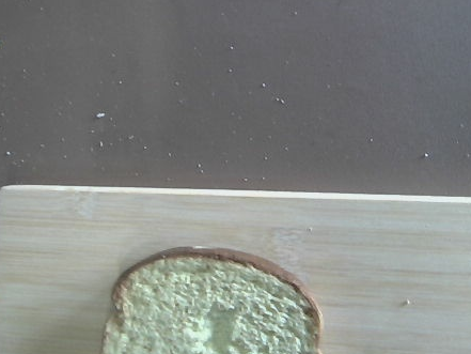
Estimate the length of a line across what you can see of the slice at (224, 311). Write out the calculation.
Real size ≈ 9.8 cm
Endpoints: (115, 311), (318, 311)
Size in the image = 318 − 115 = 203 px
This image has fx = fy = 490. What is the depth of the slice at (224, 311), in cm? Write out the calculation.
Depth = focal length × real size ÷ size in the image = 490 × 9.8 ÷ 203 = 23.7 cm
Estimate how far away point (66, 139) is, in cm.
29.2
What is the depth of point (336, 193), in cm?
26.6
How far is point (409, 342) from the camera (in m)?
0.238
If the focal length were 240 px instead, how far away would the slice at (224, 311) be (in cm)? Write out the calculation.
Depth = focal length × real size ÷ size in the image = 240 × 9.8 ÷ 203 = 11.6 cm
